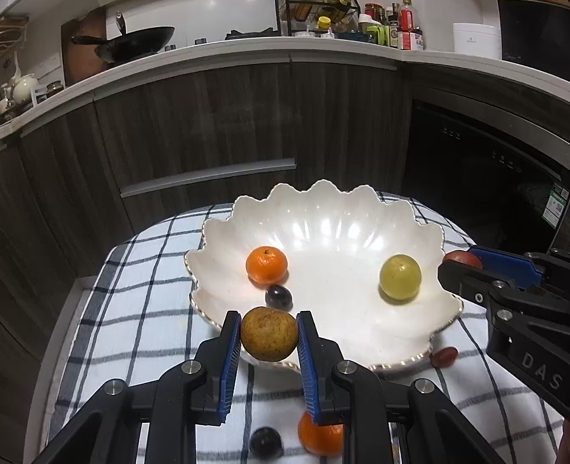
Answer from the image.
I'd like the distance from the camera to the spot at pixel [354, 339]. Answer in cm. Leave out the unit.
22.8
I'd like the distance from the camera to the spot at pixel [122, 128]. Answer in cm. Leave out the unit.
62.0
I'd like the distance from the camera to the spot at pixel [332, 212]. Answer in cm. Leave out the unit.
36.3
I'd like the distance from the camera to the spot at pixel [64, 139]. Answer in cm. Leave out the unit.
56.6
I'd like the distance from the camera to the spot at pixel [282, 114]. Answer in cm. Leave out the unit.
72.0
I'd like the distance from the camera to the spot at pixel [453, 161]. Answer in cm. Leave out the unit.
60.5
